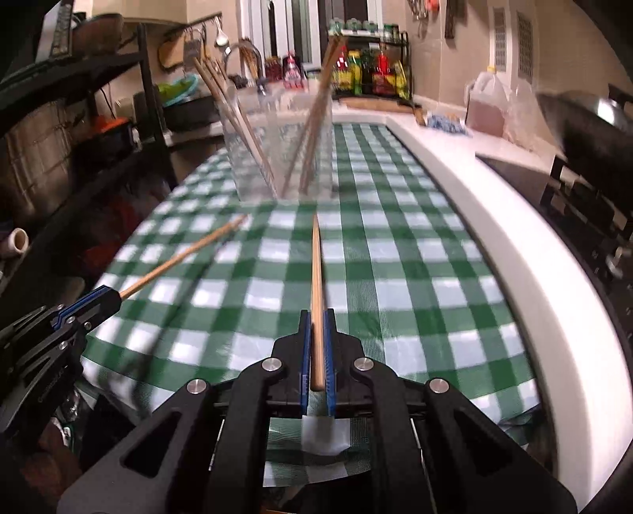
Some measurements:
Prompt: what is distance between the spot at (389, 453) and the spot at (332, 392)
(in millimetres) Answer in a sentence.
Response: The segment joining the spot at (389, 453) and the spot at (332, 392) has a length of 30 mm.

Prompt: What's the depth of the spot at (253, 157) in this frame? (in millimetres) Answer in a sentence.
Response: Seen from the camera, the spot at (253, 157) lies at a depth of 303 mm.

Prompt: What's the distance from my viewpoint to the spot at (389, 453)? (in millimetres) Answer in a sentence.
Response: The camera's distance to the spot at (389, 453) comes out to 43 mm.

